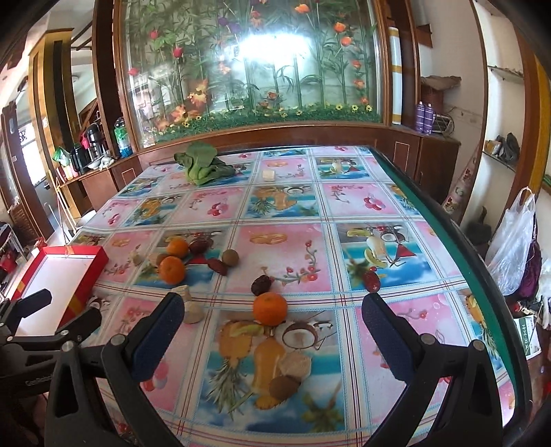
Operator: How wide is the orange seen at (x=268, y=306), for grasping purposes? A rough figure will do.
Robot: Around 32mm across.
